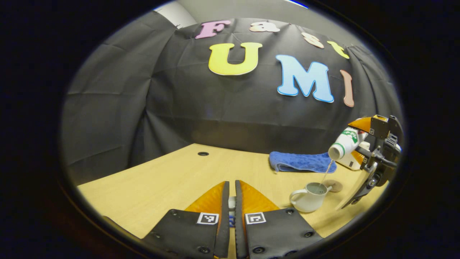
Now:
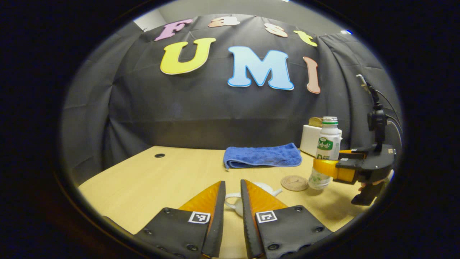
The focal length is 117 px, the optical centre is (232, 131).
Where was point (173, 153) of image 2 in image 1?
[217, 153]
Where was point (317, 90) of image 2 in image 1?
[352, 104]
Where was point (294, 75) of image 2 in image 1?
[334, 88]
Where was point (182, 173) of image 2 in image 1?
[232, 173]
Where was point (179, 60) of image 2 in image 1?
[229, 62]
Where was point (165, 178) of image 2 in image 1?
[215, 177]
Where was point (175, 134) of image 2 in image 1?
[219, 134]
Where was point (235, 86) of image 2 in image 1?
[284, 94]
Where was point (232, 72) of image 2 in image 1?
[281, 80]
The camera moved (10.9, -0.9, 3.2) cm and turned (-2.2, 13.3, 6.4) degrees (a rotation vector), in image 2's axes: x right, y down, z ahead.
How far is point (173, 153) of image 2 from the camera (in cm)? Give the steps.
Same point in image 1: (217, 153)
Lens distortion: too large to triangulate
Estimated depth ≈ 58.2 cm
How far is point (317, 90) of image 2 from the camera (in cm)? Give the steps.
Same point in image 1: (352, 104)
Lens distortion: too large to triangulate
Estimated depth ≈ 61.8 cm
